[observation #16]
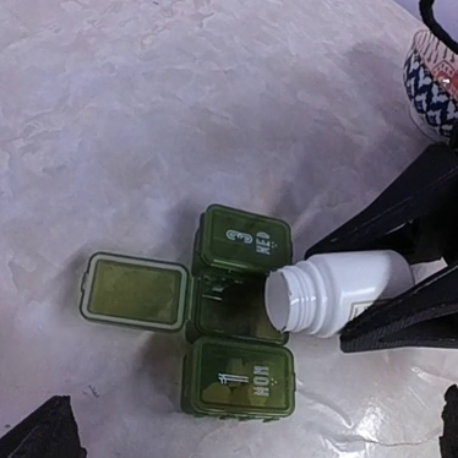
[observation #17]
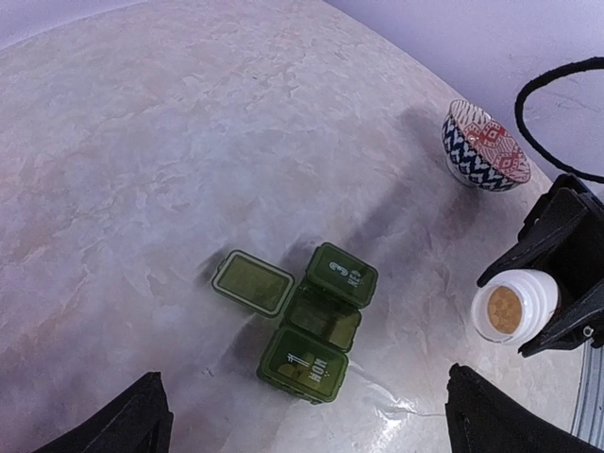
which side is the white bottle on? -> right
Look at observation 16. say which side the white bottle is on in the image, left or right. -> right
